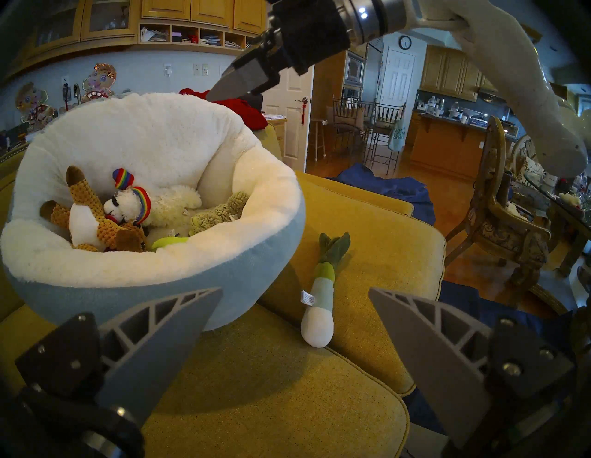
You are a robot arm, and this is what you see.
camera depth of the surface at (190, 121):
39 centimetres
distance camera to the surface at (234, 276):
23 centimetres
the surface at (164, 43) depth estimate:
138 centimetres
the surface at (449, 240) distance from lens:
182 centimetres
Euclidean distance the surface at (380, 97) to the surface at (449, 240):
405 centimetres
farther object (the surface at (443, 229) | the surface at (380, 97)):
The surface at (380, 97)
